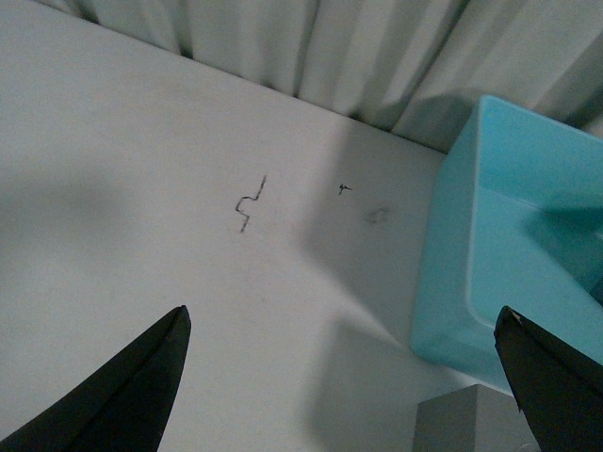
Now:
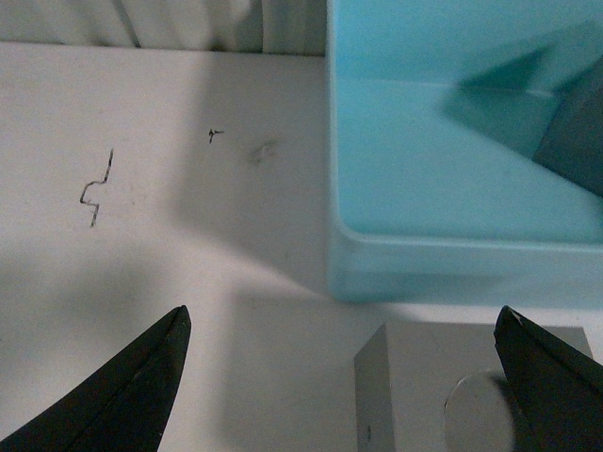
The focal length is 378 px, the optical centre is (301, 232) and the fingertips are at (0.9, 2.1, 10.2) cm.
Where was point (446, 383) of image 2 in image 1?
[513, 443]
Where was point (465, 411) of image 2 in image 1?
out of view
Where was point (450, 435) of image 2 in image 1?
out of view
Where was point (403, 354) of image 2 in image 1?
[487, 412]
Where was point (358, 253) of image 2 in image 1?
[471, 330]
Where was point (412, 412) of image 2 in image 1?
out of view
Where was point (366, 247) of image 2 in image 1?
[480, 327]
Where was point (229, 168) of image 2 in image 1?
[350, 220]
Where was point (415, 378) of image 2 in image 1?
[494, 433]
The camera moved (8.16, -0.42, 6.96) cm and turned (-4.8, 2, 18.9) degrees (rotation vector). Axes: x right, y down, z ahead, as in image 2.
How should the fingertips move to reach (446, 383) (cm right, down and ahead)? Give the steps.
Same point in image 1: (513, 443)
Lens distortion: small
Without the rotation = (513, 443) rotated by (4.8, -2, -18.9) degrees = (538, 328)
Disparity in x = 538 - 446 = 92 px
Pixels from centre = 538 - 301 = 237 px
Depth = (focal length * move right - pixels from centre * move ahead) / disparity = (378 * 8.16 - 237 * 6.96) / 92 = (3084.48 - 1649.52) / 92 = 1434.96 / 92 = 15.6 cm
Right of the camera = (x - centre x) * depth / focal length = (446 - 301) * 15.6 / 378 = 6.0 cm
Down from the camera = (y - centre y) * depth / focal length = (383 - 232) * 15.6 / 378 = 6.2 cm
Offset = (right, down, depth) - fingertips = (6.0, 6.2, 15.6) - (0.9, 2.1, 10.2) = (5.1, 4.1, 5.4) cm
Is that point where the fingertips would close? no
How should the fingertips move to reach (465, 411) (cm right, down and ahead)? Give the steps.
Same point in image 1: out of view, so can't triangulate
Estimated depth: about 15.4 cm
Right of the camera: about 6.8 cm
Down from the camera: about 7.4 cm
Offset = (right, down, depth) - fingertips = (6.8, 7.4, 15.4) - (0.9, 2.1, 10.2) = (5.9, 5.3, 5.2) cm
Is that point where the fingertips would close? no
